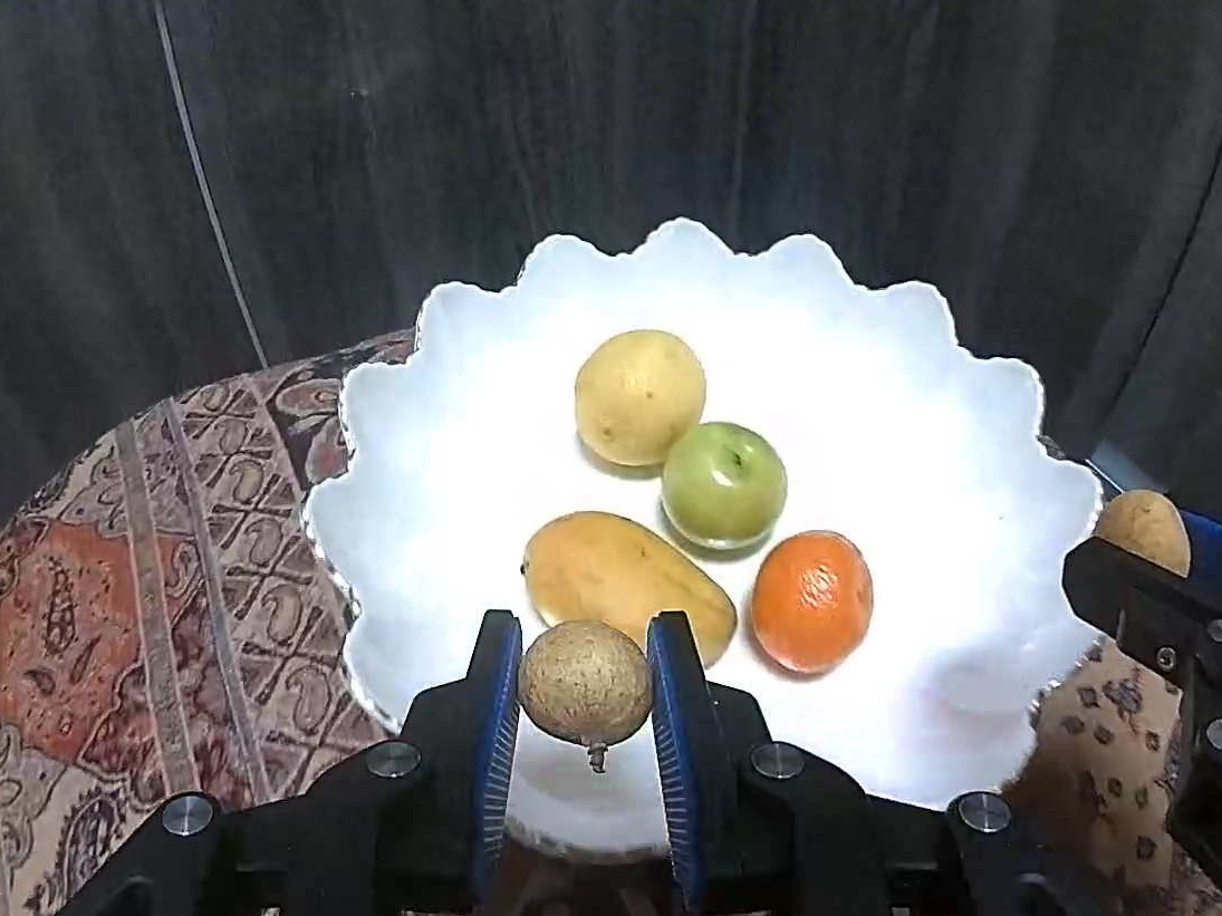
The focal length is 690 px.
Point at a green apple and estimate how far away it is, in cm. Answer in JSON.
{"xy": [723, 488], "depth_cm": 24.0}
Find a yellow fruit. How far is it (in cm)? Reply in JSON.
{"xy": [640, 398], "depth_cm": 26.3}
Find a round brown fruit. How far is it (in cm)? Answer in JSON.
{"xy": [587, 683], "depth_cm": 10.6}
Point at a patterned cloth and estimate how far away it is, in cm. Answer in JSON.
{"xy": [146, 627], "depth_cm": 24.5}
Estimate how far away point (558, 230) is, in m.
0.530
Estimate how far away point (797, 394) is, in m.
0.313
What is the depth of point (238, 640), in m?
0.244
